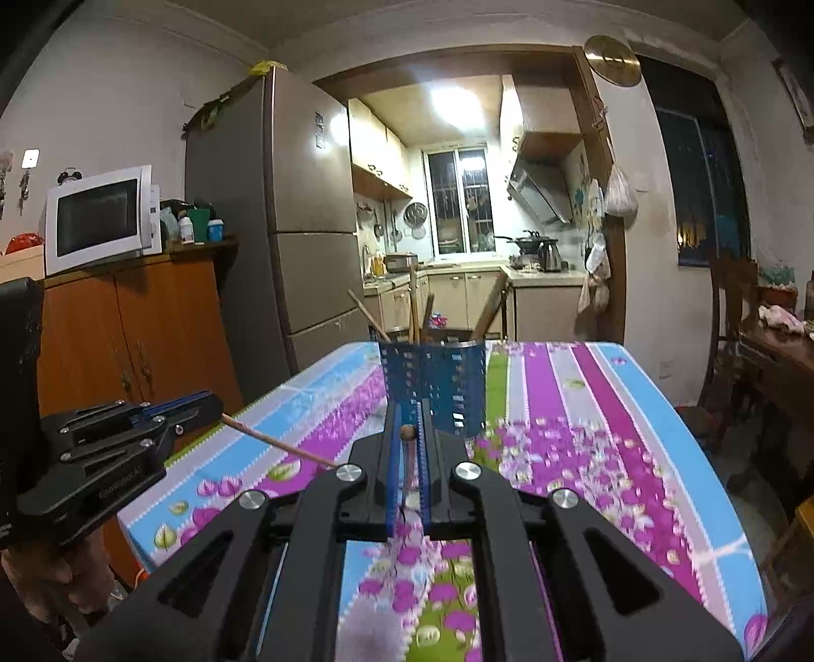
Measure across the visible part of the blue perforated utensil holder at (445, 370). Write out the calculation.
True span ≈ 13.6 cm
Edge pixels: (385, 383), (484, 383)
Span in pixels = 484 - 385 = 99 px
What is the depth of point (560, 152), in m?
1.713
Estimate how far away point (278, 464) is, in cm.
38.7
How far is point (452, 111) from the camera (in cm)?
236.9
